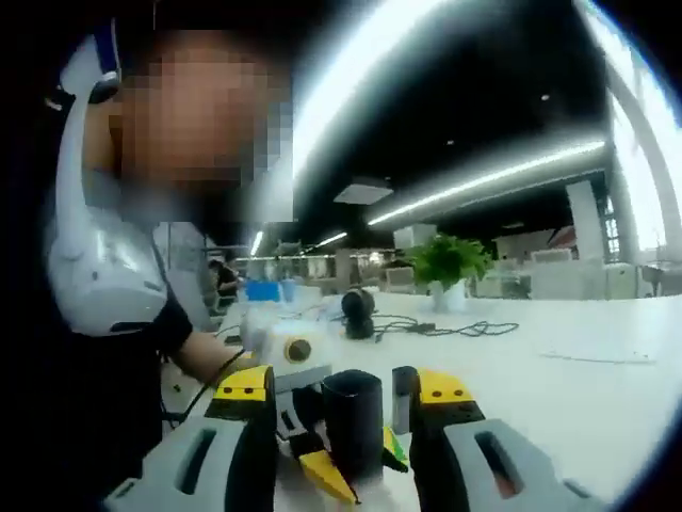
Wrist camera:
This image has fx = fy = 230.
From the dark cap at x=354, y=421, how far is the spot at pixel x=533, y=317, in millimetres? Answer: 772 mm
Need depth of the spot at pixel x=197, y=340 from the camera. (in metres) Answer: 0.343 m
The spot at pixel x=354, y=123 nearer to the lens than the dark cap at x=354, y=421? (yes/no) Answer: no
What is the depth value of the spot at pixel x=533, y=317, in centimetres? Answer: 55.2 cm
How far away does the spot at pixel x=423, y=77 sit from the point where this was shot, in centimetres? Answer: 158.2 cm
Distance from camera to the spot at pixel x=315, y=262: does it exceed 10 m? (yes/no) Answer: no
